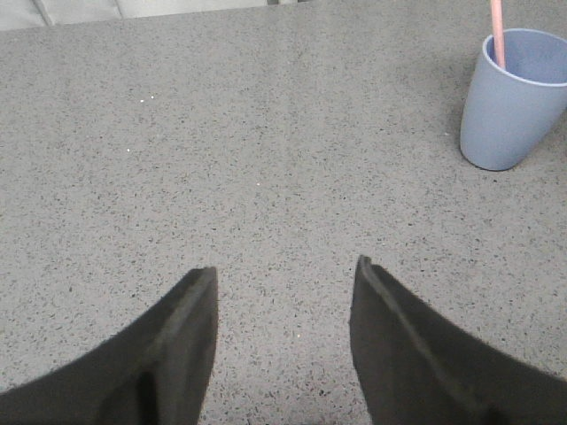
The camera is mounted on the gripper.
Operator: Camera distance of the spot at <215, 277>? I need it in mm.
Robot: 115 mm.
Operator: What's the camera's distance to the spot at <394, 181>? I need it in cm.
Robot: 39.5 cm.
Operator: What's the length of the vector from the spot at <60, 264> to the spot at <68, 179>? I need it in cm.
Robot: 9.2 cm.
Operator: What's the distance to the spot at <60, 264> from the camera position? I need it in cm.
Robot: 34.3 cm.
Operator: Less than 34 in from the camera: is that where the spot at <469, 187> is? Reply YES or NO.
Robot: YES.
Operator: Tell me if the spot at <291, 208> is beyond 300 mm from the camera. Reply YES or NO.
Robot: YES.
